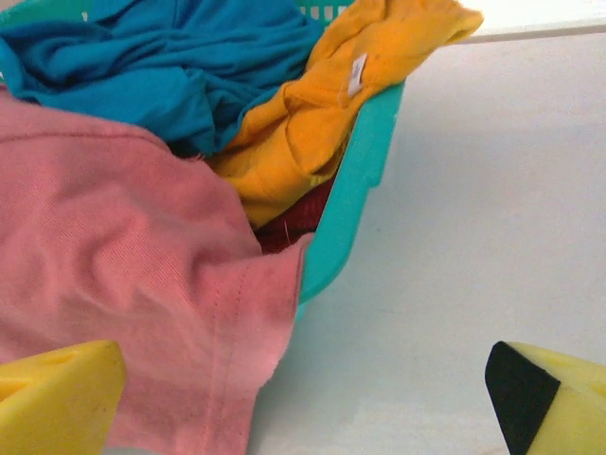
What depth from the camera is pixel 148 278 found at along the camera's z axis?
114 mm

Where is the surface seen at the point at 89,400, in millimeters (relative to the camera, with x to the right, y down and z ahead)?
(-47, 38, 81)

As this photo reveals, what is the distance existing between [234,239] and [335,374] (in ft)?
0.31

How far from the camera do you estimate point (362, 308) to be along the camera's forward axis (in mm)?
216

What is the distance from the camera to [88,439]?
81 mm

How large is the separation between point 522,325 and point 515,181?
0.363 ft

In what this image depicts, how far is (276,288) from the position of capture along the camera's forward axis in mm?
111

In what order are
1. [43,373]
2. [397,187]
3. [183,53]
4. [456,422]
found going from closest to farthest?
[43,373] → [456,422] → [183,53] → [397,187]

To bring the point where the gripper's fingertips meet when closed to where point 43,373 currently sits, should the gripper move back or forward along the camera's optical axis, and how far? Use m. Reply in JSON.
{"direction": "back", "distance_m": 0.021}

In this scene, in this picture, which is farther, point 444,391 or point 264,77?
point 264,77

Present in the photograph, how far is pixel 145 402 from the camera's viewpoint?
0.16 meters

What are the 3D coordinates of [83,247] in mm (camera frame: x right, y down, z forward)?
(-69, 6, 117)

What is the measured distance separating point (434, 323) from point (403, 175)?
0.385 ft

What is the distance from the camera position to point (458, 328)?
201mm

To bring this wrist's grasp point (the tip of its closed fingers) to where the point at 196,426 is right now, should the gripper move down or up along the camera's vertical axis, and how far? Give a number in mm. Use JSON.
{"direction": "down", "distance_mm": 59}

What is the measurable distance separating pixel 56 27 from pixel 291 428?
0.26 m

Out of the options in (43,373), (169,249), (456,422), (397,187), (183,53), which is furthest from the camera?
(397,187)

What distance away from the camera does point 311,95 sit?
210mm

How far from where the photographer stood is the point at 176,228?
0.13 meters

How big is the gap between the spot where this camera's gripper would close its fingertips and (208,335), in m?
0.04

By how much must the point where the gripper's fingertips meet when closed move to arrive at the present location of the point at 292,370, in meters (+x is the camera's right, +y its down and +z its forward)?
(-0.006, 0.043, 0.106)

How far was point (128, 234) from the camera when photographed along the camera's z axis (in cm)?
12.0

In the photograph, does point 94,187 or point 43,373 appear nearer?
point 43,373

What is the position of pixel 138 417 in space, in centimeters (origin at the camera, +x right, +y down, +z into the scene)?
(-7.3, 8.5, 16.6)

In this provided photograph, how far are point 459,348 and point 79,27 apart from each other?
288 millimetres

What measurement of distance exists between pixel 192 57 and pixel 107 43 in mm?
50
